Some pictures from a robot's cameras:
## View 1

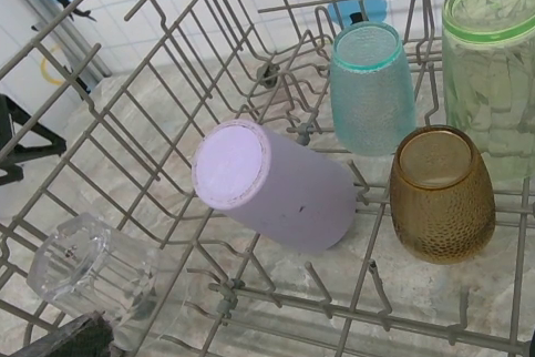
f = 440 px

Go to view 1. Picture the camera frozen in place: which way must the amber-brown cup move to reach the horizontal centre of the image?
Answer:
left
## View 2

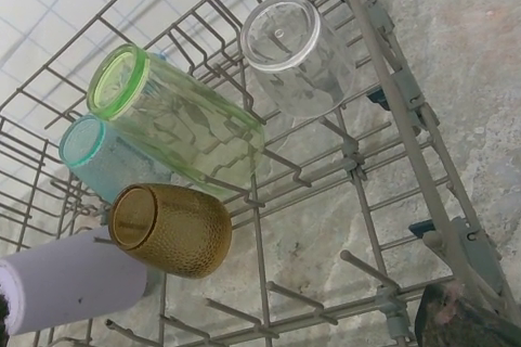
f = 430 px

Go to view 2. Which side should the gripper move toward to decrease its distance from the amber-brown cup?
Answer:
left
